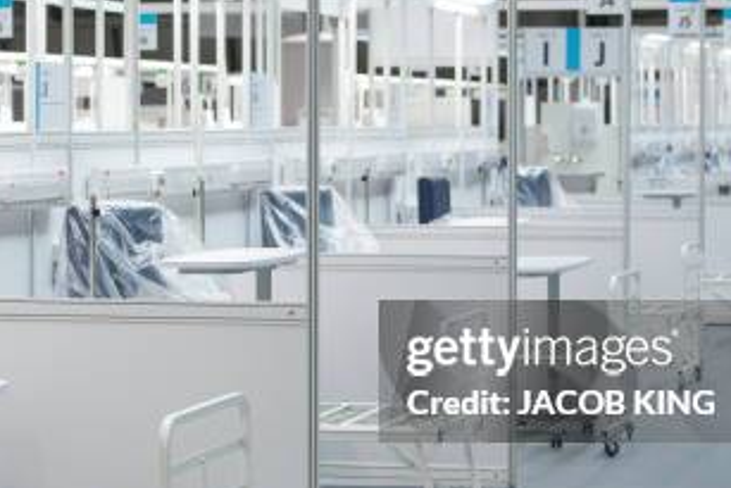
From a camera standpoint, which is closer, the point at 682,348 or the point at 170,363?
the point at 170,363

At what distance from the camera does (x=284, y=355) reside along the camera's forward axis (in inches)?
238

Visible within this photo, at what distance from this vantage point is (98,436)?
5.99m

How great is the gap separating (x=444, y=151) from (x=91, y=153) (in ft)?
20.0

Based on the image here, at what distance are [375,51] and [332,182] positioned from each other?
2.69 metres

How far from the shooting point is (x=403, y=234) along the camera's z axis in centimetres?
938

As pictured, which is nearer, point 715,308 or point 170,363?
point 170,363

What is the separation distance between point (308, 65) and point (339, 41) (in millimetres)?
7846

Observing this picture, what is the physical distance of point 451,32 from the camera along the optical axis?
16866mm

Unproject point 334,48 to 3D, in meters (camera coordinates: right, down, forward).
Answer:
(-0.21, -1.36, 14.79)

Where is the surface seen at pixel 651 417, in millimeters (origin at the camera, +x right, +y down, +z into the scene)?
(1378, 839, 10404)

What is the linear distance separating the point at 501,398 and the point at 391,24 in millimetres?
7435

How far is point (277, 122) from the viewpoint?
11685 millimetres

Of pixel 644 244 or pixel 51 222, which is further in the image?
pixel 644 244

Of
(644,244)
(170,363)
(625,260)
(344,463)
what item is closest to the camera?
(170,363)

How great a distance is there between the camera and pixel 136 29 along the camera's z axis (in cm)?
994

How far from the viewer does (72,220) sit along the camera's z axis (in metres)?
8.28

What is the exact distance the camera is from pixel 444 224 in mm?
9981

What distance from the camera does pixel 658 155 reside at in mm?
19415

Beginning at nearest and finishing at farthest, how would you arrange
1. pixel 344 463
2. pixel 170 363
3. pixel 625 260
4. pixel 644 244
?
pixel 170 363 < pixel 344 463 < pixel 625 260 < pixel 644 244

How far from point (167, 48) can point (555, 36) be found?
2044 centimetres

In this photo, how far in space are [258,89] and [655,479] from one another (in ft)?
9.94

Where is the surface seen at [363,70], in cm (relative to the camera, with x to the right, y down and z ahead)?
(-3, -232, 2849)
